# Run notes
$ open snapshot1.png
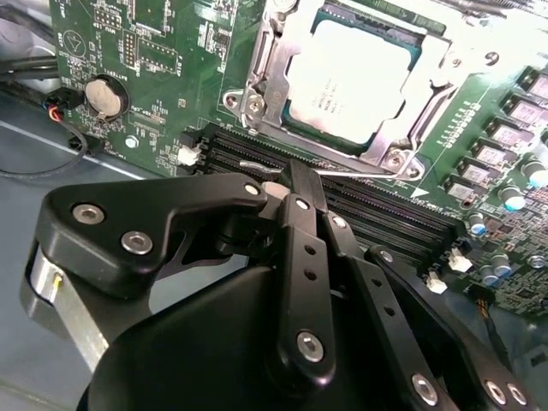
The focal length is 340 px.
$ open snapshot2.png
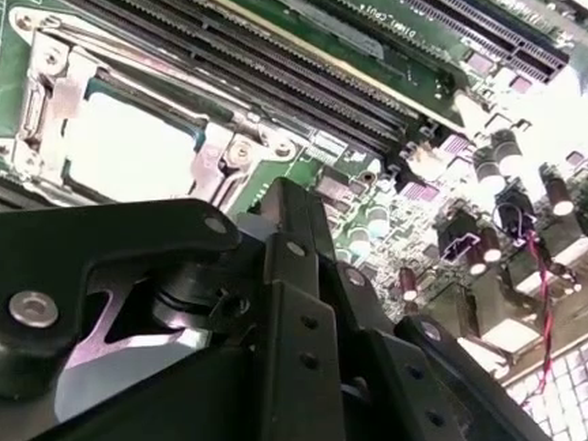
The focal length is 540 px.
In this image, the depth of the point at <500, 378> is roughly 21.6 centimetres.
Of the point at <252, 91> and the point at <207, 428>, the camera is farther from the point at <252, 91>.
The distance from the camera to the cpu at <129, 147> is 19.0 centimetres.
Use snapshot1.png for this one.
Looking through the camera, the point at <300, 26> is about 13.4 centimetres away.
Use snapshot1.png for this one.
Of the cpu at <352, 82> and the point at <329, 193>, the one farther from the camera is the point at <329, 193>.
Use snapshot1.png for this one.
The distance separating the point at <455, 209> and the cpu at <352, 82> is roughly 8.7 centimetres.
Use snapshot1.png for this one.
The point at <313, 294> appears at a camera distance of 7.9 centimetres.
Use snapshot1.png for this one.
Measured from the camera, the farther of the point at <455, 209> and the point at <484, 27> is the point at <455, 209>.
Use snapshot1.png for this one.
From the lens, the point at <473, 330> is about 18.8 centimetres away.
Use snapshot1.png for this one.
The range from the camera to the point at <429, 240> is 18.3 centimetres.
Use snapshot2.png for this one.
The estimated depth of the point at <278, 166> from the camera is 19.9 centimetres.
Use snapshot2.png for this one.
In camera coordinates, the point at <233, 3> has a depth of 13.0 centimetres.
